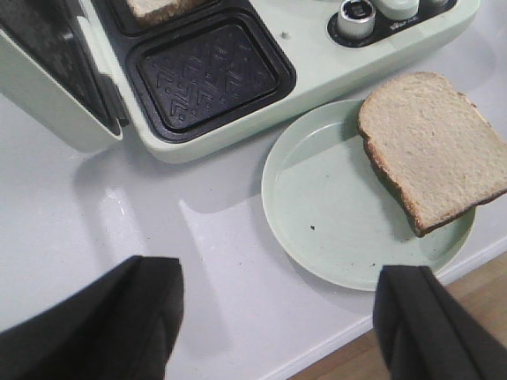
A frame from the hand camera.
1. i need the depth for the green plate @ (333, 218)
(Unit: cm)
Roughly 38.7 cm
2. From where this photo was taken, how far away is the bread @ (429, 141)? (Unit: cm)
Roughly 38.8 cm
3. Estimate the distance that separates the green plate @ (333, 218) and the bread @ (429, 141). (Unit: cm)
Roughly 11.0 cm
